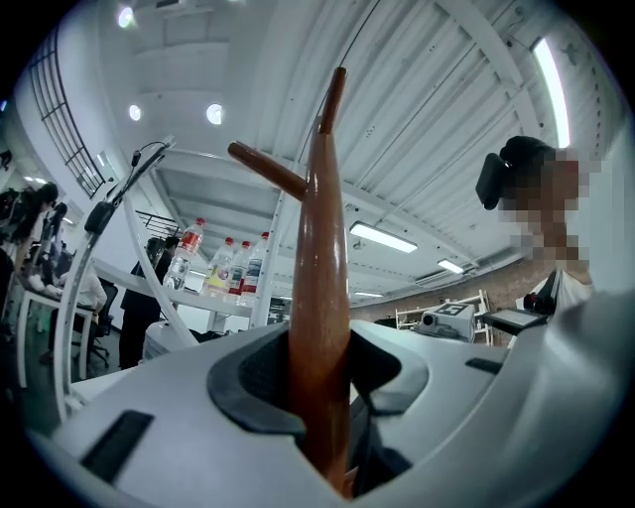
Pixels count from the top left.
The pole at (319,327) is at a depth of 3.2 inches.
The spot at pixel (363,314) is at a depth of 222.3 inches.
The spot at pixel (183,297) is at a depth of 11.0 inches.
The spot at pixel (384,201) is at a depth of 71.2 inches.
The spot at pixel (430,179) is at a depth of 55.9 inches.
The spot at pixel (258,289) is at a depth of 12.7 inches.
